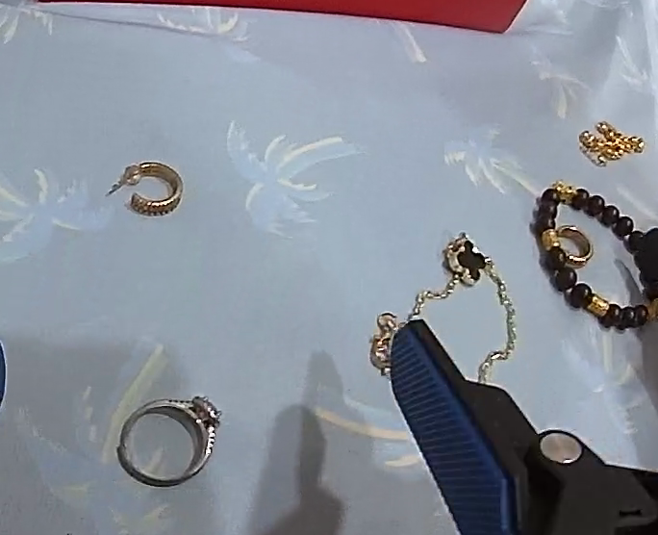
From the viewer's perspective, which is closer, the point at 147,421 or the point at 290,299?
the point at 147,421

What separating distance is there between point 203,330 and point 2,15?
0.502ft

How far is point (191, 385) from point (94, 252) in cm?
4.6

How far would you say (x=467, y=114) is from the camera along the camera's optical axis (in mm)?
243

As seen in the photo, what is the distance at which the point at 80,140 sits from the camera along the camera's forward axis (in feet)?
0.559

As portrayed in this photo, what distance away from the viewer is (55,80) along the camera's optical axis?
0.181 meters

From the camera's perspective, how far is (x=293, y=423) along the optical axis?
14.5cm

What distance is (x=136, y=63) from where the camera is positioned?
7.79 inches

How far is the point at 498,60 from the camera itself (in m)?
0.279

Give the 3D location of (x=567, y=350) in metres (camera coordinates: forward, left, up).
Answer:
(0.188, -0.081, -0.030)

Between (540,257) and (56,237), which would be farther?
(540,257)

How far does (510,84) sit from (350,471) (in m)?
0.203

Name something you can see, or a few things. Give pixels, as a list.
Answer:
- gold hoop earring (155,190)
- silver ring (169,440)

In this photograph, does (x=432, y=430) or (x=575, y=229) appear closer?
(x=432, y=430)

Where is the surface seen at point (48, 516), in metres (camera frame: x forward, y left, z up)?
(0.112, 0.058, -0.058)

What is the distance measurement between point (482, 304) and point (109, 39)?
16.5cm

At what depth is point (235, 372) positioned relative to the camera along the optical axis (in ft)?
0.483

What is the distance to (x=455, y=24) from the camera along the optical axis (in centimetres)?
28.1
